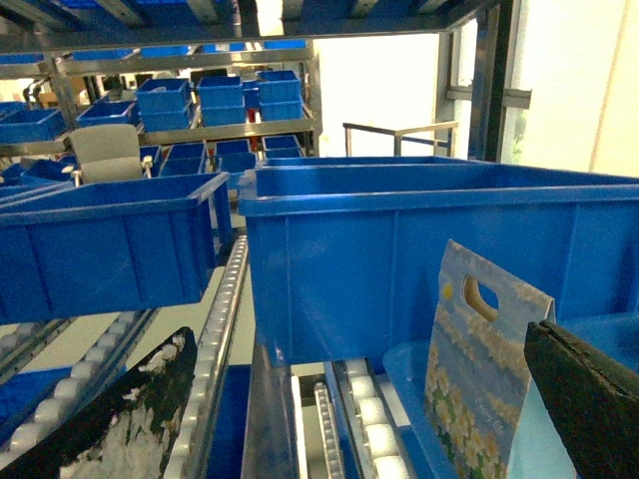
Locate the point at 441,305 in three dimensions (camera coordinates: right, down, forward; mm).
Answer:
(89, 45, 313)

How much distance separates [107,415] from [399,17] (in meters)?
0.993

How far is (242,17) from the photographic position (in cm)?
83.4

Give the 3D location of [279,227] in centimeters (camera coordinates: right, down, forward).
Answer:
(-4.2, -1.8, 35.4)

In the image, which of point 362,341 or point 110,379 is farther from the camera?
point 110,379

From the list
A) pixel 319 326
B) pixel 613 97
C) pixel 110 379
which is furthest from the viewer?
pixel 613 97

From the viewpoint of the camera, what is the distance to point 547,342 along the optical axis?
0.094 metres

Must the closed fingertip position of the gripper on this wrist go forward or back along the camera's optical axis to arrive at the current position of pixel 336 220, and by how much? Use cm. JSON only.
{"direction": "forward", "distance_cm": 26.1}

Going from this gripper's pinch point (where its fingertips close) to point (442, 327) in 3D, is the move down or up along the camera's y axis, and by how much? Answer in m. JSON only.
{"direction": "down", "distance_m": 0.039}

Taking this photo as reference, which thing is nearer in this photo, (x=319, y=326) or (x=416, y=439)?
(x=416, y=439)

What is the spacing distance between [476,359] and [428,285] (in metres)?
0.144

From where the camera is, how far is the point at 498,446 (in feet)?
0.753

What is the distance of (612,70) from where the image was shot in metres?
1.361

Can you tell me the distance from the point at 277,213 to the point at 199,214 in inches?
13.56

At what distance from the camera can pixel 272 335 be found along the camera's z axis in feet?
1.278

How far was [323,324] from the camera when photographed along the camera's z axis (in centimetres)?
39.3

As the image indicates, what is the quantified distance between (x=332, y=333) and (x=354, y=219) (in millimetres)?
118

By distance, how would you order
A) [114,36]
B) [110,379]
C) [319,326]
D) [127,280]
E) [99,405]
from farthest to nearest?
[114,36] > [127,280] > [110,379] > [319,326] > [99,405]

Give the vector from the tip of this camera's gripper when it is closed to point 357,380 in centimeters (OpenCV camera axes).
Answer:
(2.3, 11.3, 31.0)

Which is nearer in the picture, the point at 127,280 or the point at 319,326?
the point at 319,326

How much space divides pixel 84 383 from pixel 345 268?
1.096 ft

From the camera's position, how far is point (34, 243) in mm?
569

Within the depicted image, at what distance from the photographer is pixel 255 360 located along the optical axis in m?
0.419

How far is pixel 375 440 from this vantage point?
0.333 m

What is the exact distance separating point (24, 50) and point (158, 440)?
1.033 meters

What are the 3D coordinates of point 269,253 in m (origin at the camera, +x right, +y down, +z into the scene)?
(-0.052, 0.005, 0.363)

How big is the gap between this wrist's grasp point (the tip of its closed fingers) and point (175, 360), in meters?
0.044
